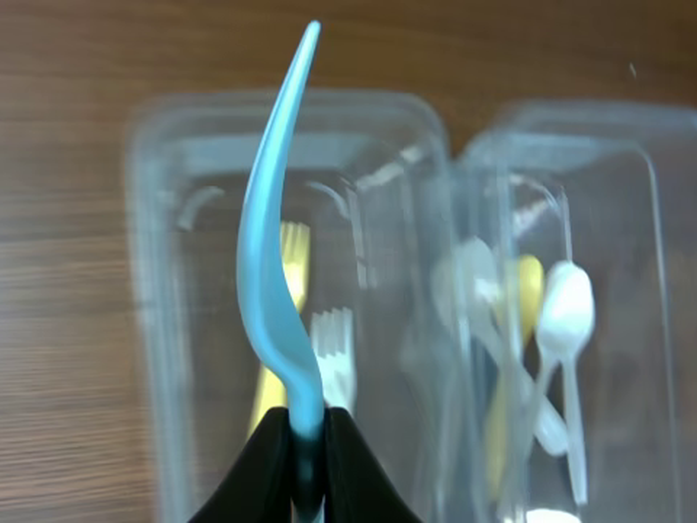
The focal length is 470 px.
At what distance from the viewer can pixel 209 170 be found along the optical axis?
0.902 ft

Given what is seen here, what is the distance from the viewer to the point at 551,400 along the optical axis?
0.333m

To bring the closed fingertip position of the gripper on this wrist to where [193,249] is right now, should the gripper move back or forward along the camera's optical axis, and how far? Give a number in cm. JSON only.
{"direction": "forward", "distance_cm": 17.5}

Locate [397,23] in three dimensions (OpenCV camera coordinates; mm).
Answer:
(32, -158, 317)

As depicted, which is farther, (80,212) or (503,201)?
(503,201)

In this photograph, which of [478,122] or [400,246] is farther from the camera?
[478,122]

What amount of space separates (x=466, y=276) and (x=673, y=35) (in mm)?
272

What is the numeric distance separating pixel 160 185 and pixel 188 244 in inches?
1.49

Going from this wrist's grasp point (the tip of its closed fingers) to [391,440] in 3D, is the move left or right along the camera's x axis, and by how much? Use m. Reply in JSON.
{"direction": "right", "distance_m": 0.035}

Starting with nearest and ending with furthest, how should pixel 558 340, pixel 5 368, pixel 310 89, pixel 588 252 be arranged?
pixel 5 368, pixel 310 89, pixel 558 340, pixel 588 252

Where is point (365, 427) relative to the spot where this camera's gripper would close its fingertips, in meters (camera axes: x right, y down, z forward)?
(0.018, 0.070, 0.201)

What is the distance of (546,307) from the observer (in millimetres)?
320

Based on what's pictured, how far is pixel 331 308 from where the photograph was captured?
293mm

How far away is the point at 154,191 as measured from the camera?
26.5 cm

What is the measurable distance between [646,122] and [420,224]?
0.208 m

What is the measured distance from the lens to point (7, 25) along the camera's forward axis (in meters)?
0.245

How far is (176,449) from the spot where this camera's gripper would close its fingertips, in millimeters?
204

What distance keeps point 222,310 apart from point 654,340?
31.7cm

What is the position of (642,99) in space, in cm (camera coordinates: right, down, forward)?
(22.4, -12.4, 37.6)

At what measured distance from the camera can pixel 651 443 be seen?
362mm

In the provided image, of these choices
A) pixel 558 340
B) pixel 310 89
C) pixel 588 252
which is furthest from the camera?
pixel 588 252

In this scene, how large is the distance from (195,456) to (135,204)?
0.491ft

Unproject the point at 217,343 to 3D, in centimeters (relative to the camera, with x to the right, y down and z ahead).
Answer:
(-7.7, 4.8, 27.1)

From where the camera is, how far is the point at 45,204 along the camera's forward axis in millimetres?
247

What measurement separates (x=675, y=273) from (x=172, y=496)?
38.9cm

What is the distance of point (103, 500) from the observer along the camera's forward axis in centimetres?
24.9

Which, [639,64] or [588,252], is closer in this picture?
[588,252]
